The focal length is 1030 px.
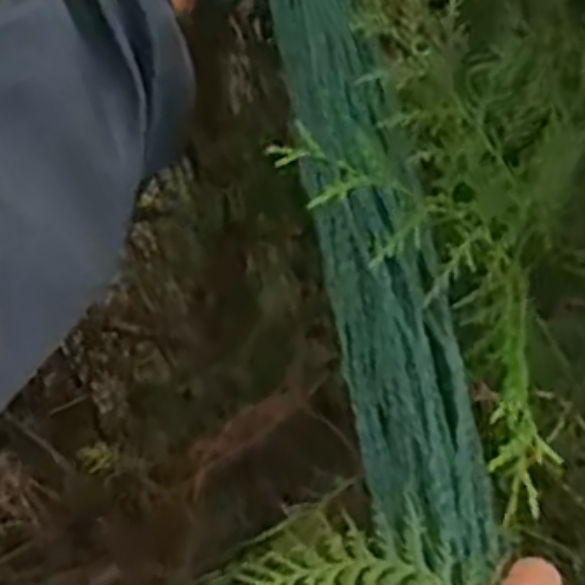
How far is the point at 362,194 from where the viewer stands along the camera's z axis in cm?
38.2

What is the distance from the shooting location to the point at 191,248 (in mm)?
992

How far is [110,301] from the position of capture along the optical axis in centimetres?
99.7

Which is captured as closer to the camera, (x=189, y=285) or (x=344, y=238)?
(x=344, y=238)

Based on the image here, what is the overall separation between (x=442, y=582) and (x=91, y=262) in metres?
0.176

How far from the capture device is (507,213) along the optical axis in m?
0.388

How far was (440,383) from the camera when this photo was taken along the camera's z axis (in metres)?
0.362

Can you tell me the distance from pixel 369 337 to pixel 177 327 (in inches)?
25.25

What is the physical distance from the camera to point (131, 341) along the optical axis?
100.2 cm

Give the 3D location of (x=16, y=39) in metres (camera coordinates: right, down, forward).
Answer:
(-0.102, -0.094, 0.386)

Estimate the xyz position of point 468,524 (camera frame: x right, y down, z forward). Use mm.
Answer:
(58, 76, 340)

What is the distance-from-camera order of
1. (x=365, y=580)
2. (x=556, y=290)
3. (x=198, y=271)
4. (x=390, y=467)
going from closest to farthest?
(x=365, y=580), (x=390, y=467), (x=556, y=290), (x=198, y=271)

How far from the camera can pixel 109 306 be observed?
3.277 ft

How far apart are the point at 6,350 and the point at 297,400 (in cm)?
16.7

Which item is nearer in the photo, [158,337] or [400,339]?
[400,339]

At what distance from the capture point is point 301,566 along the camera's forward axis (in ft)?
1.051

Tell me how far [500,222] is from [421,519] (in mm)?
116

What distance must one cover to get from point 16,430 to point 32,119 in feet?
2.185

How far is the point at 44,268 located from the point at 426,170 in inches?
5.77

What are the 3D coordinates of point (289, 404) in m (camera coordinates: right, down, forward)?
(-0.001, 0.054, 0.506)

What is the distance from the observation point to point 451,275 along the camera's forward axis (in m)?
0.359

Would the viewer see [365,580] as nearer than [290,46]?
Yes

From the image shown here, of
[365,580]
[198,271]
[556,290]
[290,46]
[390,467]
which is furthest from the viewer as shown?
[198,271]
